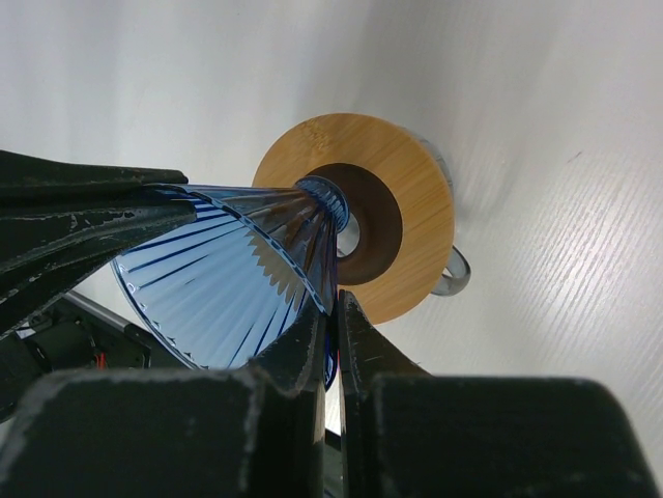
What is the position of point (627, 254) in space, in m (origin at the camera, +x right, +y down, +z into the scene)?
(0.193, 0.002, 0.266)

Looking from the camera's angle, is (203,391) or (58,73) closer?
(203,391)

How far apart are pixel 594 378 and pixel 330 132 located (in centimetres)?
26.2

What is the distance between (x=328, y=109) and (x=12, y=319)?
251 mm

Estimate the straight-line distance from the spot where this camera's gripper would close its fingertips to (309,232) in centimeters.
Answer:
2.6

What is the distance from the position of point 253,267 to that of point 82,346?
0.402m

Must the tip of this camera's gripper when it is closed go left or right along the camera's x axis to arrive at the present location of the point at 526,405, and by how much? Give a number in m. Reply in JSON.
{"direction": "right", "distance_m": 0.016}

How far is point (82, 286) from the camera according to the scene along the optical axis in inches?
19.60

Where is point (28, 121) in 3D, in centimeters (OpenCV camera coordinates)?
(-35.1, -14.7, 45.6)

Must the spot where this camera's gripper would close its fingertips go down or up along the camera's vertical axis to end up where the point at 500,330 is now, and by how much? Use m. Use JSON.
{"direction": "down", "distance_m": 0.044}

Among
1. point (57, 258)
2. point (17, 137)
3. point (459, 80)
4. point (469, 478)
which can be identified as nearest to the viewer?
point (469, 478)

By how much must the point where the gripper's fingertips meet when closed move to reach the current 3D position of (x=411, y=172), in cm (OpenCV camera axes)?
(3.9, -5.6, 5.4)

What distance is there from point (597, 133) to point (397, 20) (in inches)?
6.03

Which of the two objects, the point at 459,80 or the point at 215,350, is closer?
the point at 215,350

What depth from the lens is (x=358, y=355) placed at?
8.5 centimetres

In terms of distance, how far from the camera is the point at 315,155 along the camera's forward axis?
0.721 feet

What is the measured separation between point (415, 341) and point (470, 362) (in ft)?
0.154

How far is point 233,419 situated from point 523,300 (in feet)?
1.011

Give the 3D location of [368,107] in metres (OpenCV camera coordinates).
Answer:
(0.024, -0.109, 0.306)

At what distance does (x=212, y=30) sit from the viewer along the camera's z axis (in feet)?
1.106

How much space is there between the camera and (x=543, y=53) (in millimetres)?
254

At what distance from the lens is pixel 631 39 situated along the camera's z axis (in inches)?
9.30

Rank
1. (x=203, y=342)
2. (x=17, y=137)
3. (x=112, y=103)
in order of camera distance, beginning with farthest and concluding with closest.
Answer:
(x=17, y=137) → (x=112, y=103) → (x=203, y=342)

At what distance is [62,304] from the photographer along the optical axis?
1.660 ft

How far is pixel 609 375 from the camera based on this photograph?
0.956ft

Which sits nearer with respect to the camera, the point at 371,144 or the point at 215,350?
the point at 215,350

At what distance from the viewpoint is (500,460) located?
29mm
